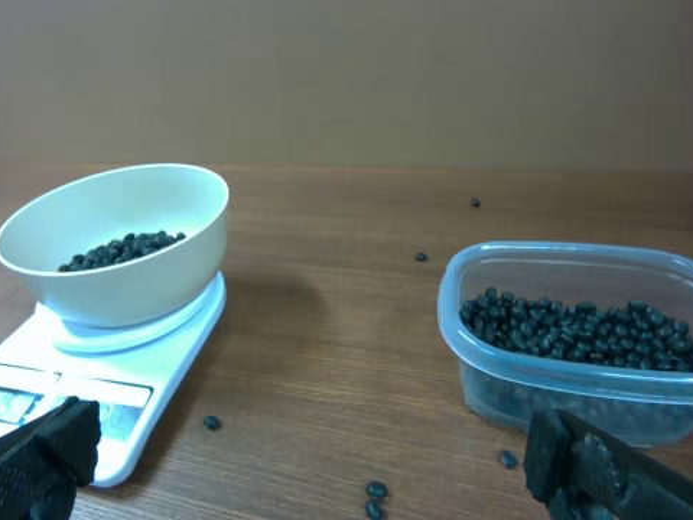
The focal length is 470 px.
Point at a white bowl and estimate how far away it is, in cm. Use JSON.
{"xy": [150, 197], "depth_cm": 41.9}
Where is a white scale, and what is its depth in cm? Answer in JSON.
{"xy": [119, 367], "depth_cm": 32.3}
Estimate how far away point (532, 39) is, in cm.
49.5
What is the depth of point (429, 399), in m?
0.308
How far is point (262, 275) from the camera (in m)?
0.440
